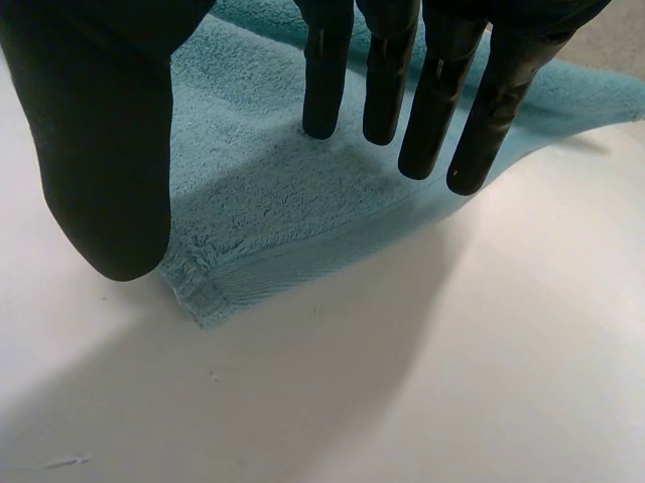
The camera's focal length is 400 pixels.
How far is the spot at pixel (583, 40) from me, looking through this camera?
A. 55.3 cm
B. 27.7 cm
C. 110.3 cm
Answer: A.
